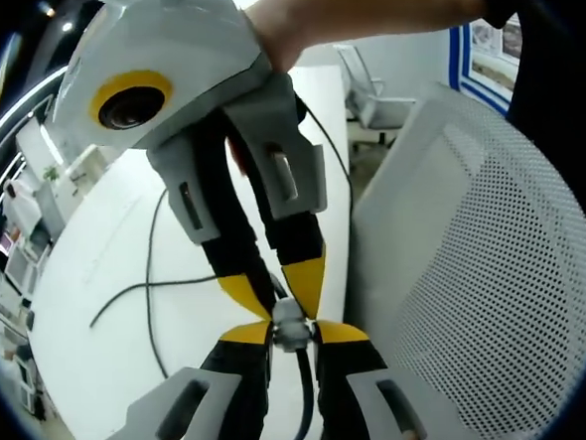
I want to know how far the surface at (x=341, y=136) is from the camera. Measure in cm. 51.4 centimeters
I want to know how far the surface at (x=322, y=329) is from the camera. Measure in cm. 9.3 centimeters
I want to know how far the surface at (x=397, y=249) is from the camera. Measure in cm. 21.1 centimeters
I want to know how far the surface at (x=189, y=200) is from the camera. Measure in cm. 10.2 centimeters
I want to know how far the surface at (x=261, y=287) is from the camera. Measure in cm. 11.4 centimeters
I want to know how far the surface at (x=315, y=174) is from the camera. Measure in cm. 8.6 centimeters
